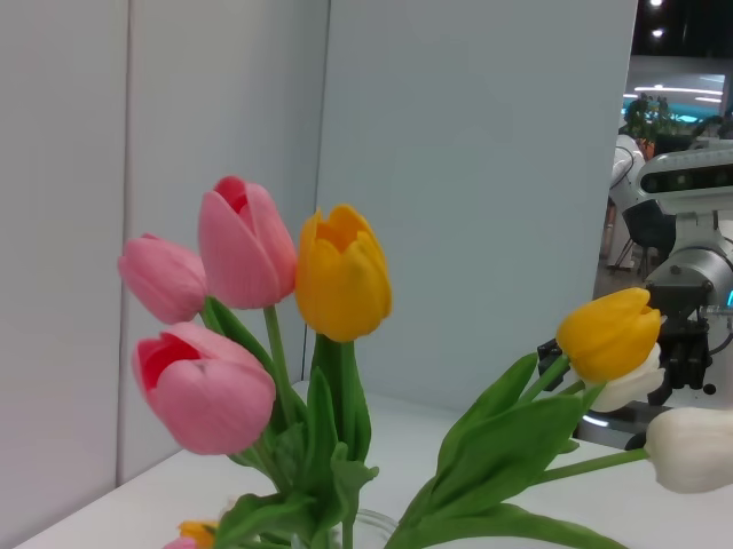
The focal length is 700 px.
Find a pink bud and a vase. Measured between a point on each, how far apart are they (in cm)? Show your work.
Pink bud: pixel (162, 271), depth ≈ 30.9 cm
Vase: pixel (372, 526), depth ≈ 35.2 cm
Difference in the image plane ≈ 15.7 cm
Depth difference = 35.2 - 30.9 = 4.3 cm
Straight-line distance = √(difference in the image plane² + depth difference²) = √(15.7² + 4.3²) = 16.3 cm
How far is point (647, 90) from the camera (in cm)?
470.0
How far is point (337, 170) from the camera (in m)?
1.023
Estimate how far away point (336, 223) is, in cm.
23.7
